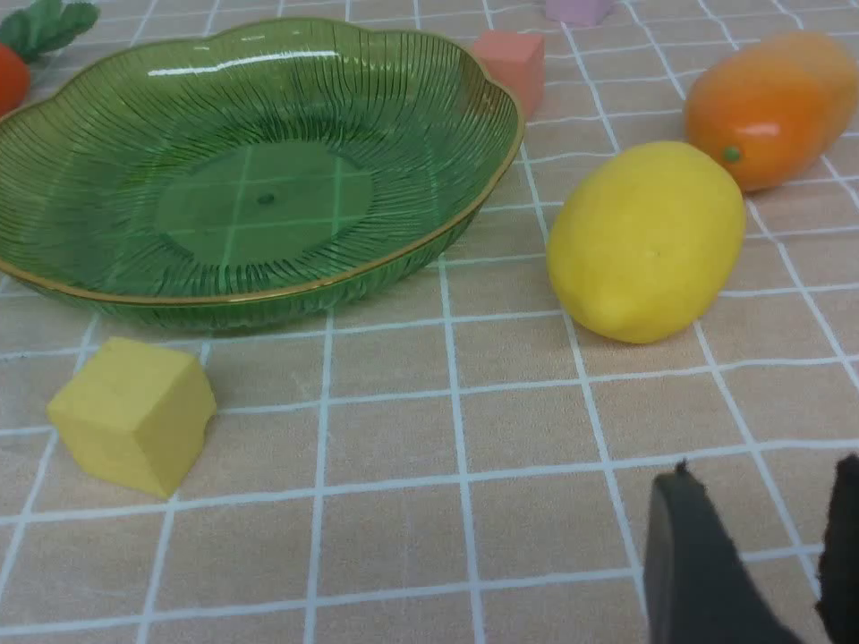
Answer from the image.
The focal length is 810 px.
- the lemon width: 6 cm
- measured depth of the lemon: 27 cm
